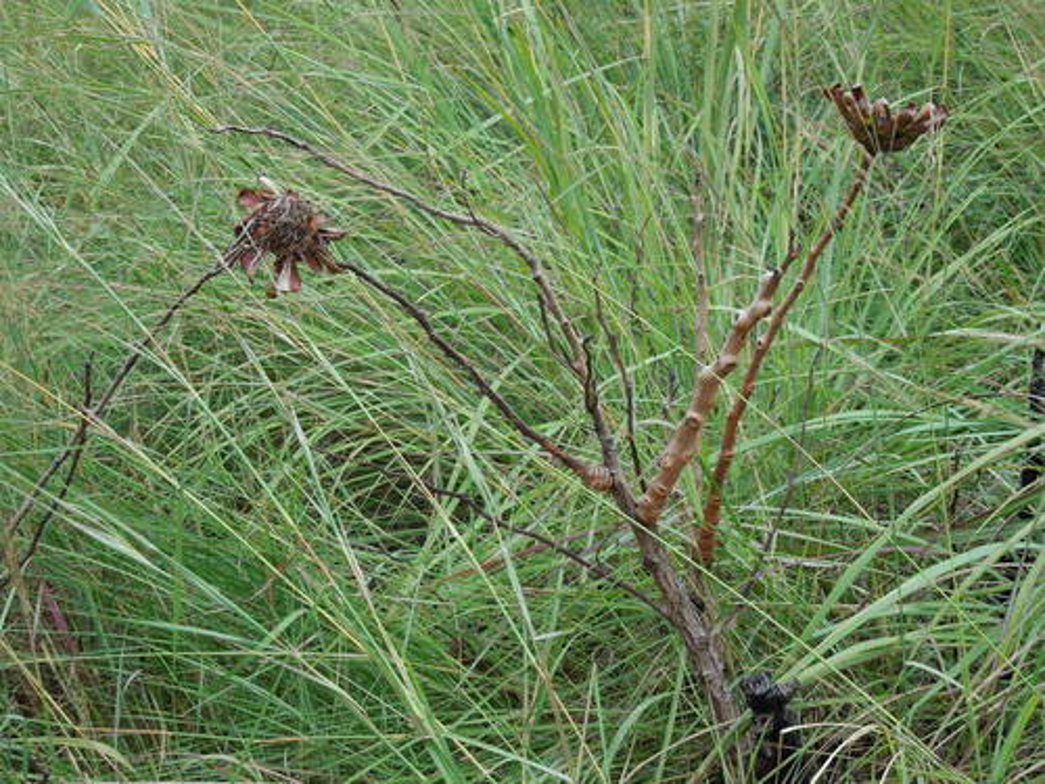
Answer this for the image: the surface at [611, 540] closer to the camera than the brown seed pod at [885, 120]? True or false? false
quick q: the surface at [772, 634] under 3.8 ft from the cam? True or false? false
How far does the camera sit from the surface at [749, 634]? 7.0 ft
So is the surface at [118, 632] further from the camera than 4 ft, would you say? True or false? true
